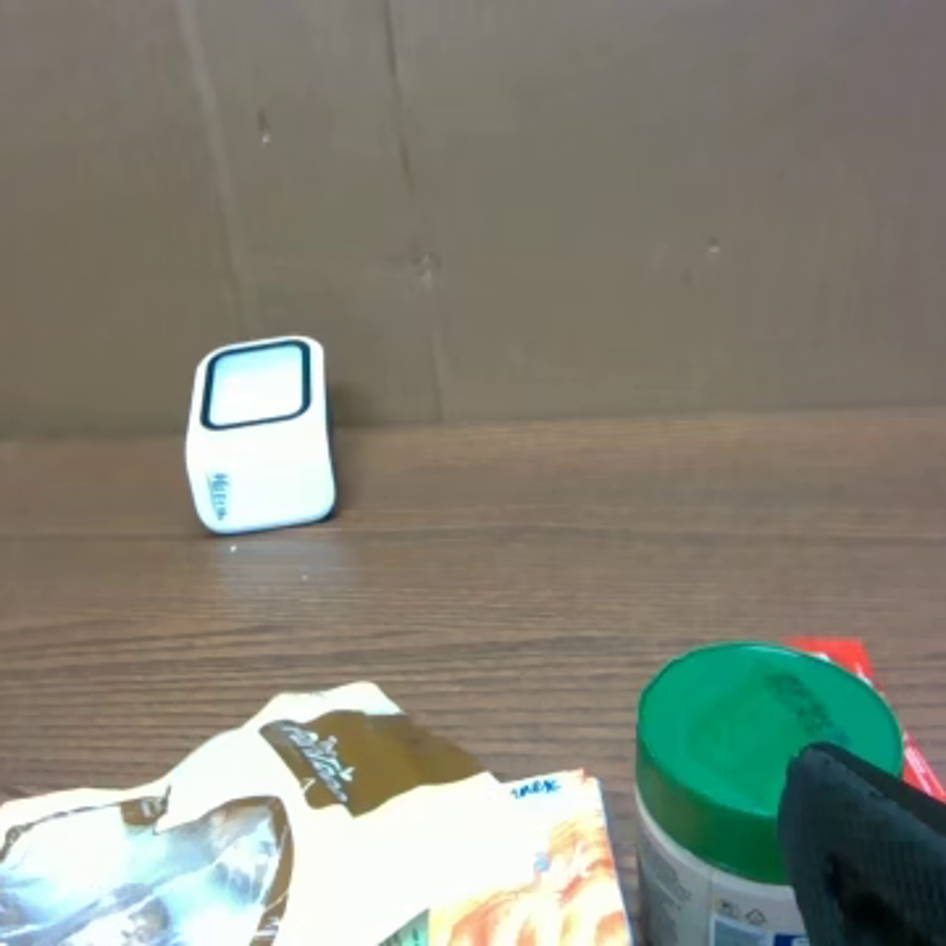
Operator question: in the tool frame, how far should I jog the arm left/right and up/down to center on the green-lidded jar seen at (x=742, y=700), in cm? 9.7 right, 8.0 down
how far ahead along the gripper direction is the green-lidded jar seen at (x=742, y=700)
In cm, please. 11.1
